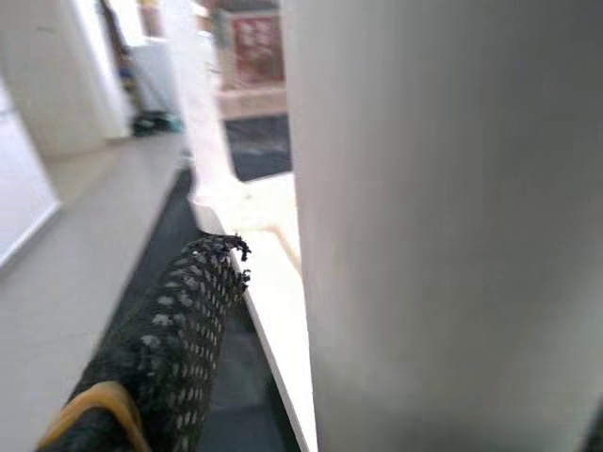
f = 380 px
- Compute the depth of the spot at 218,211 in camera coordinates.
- 35.8 cm
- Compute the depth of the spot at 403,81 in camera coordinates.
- 4.9 cm
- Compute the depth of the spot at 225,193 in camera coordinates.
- 37.3 cm
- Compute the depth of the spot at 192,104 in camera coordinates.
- 33.6 cm
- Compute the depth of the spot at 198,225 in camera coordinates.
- 39.5 cm
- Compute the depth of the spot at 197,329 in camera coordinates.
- 6.7 cm
